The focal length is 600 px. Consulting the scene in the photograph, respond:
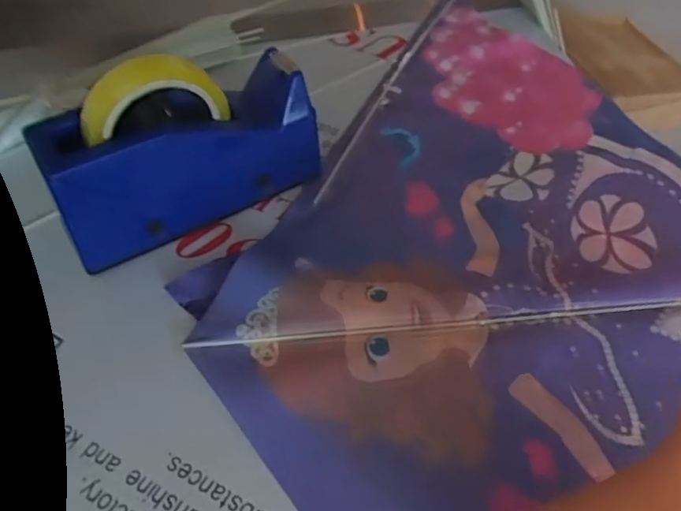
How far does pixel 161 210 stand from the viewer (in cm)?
44.6

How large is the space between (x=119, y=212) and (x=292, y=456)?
0.21 m

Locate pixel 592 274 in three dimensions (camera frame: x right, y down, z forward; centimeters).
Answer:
(18.6, 1.4, 44.5)

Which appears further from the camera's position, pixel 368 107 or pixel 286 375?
pixel 368 107

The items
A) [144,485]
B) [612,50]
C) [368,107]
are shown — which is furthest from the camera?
[612,50]

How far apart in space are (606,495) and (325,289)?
0.23 m

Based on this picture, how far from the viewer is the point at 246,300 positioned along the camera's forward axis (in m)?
0.43

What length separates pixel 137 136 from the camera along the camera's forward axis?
16.17 inches

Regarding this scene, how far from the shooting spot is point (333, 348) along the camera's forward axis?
0.40 meters

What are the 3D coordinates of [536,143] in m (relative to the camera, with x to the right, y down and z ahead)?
(0.178, -0.102, 0.549)

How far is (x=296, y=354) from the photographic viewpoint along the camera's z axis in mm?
404

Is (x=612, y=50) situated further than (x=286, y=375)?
Yes

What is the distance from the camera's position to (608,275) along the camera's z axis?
17.49 inches

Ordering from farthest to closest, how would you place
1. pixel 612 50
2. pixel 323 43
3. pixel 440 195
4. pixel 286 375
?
pixel 612 50, pixel 323 43, pixel 440 195, pixel 286 375

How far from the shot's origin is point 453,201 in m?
0.51

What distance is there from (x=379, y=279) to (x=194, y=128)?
172 mm

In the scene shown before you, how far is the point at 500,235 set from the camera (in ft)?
1.56

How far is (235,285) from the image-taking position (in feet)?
1.43

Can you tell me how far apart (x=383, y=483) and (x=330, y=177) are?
264 millimetres

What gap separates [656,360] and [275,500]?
264 millimetres

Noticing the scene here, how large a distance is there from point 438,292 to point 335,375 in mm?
98

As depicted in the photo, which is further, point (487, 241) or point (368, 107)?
point (368, 107)

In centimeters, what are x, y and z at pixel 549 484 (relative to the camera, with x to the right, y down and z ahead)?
(12.1, 13.2, 34.9)
